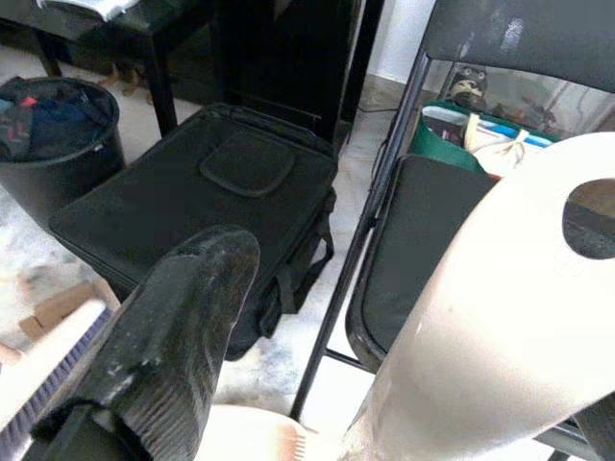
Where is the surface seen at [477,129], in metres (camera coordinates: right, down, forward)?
(0.401, -0.233, 0.923)

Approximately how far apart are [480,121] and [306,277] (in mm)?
574

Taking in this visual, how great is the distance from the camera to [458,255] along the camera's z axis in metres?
0.067

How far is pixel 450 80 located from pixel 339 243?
0.558 meters

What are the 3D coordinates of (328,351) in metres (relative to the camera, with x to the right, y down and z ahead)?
(0.032, 0.209, 0.650)

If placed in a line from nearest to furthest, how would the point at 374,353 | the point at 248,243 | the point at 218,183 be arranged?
the point at 248,243 < the point at 374,353 < the point at 218,183

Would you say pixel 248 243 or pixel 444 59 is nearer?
pixel 248 243

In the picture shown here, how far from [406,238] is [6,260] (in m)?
0.851

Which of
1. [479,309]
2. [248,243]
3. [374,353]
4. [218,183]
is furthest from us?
[218,183]

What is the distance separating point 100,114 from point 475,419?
0.935 m

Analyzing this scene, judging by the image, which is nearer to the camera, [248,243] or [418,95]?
[248,243]

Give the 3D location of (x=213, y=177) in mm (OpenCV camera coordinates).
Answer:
(-183, -95, 746)

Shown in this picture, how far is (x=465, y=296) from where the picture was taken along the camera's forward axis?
0.209ft

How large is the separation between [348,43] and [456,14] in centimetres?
42.6

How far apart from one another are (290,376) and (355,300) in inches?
15.63

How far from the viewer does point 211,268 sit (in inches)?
2.89

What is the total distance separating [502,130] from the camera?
3.113 ft

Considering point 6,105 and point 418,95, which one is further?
point 6,105

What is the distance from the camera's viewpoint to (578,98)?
103.6cm

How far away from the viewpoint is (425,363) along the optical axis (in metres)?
0.070

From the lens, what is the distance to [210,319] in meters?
0.069

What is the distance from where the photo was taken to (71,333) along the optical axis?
71.8 cm

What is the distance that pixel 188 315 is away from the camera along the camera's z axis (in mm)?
64
